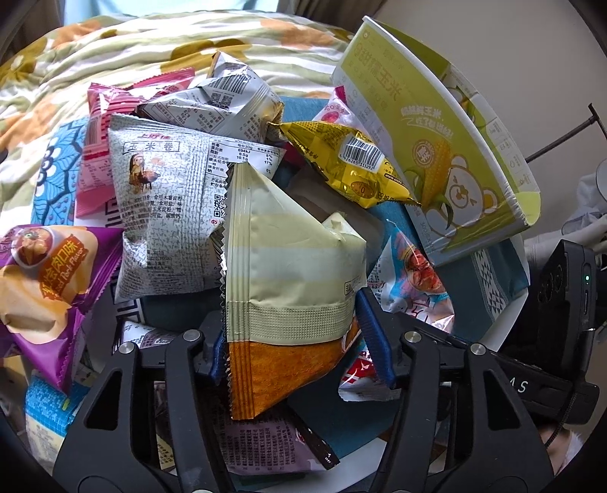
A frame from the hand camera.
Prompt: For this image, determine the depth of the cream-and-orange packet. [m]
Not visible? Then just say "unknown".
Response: About 0.079 metres.

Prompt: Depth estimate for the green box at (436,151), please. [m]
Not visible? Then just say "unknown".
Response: Looks like 0.191 metres.

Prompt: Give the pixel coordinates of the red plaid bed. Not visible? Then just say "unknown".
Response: unknown

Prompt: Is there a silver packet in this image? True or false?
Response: true

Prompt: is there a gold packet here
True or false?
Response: true

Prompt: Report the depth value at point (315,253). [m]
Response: It's 0.084 metres away.

